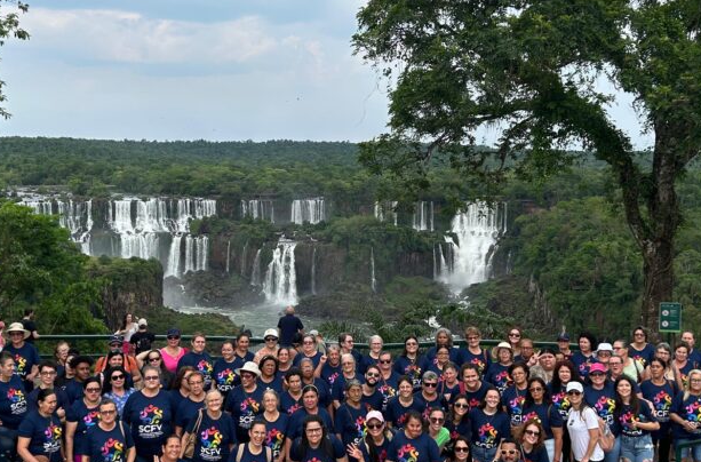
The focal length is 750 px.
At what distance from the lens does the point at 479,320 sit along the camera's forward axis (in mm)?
20546

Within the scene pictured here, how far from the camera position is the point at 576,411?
6.85 metres

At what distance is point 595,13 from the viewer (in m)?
13.0

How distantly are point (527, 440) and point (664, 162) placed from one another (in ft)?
31.3

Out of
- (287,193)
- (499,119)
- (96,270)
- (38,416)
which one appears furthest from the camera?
(287,193)

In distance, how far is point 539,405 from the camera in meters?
7.00

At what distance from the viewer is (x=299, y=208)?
7836 cm

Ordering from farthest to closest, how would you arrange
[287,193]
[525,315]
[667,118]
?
[287,193]
[525,315]
[667,118]

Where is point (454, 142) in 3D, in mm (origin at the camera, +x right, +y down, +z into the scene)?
(2060, -1756, 14993)

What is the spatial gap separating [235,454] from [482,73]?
891 cm

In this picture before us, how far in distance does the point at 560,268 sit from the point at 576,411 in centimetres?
4330

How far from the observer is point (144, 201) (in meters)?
67.8

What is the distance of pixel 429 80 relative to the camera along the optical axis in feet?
43.8

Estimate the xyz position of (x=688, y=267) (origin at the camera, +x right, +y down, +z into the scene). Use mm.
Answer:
(19458, 2089, 43791)

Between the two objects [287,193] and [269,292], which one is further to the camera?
[287,193]

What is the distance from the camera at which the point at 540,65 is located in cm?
1318

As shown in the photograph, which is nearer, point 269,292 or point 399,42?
point 399,42

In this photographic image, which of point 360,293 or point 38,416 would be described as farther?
point 360,293

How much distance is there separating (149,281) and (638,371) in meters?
45.1

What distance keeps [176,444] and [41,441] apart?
1238 mm

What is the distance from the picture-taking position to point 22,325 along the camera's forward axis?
29.2ft

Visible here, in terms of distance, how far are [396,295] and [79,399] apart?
56757 millimetres

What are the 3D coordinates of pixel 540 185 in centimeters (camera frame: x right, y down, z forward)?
(433, -103, 1729)
